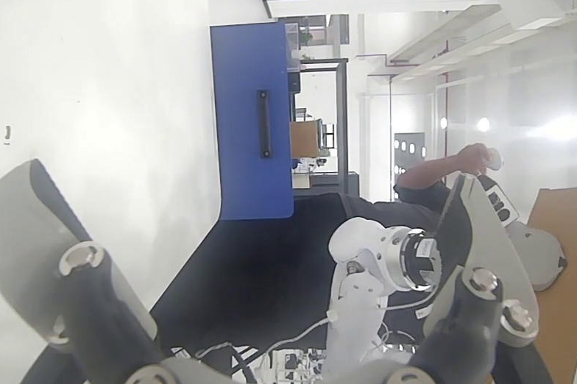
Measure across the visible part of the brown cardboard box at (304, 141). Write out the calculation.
Real size ≈ 8.1 cm
Opposite edges: (304, 121), (305, 157)
Apparent size = √((305 − 304)² + (157 − 121)²) = 36 px
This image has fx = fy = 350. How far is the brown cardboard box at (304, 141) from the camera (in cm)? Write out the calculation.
Distance = focal length × real size / apparent size = 350 × 8.1 / 36 = 78.8 cm
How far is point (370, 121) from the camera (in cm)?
768.1
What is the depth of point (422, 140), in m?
7.600
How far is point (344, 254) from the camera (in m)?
0.532
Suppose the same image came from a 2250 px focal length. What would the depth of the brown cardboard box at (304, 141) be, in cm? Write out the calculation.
Distance = focal length × real size / apparent size = 2250 × 8.1 / 36 = 506.2 cm
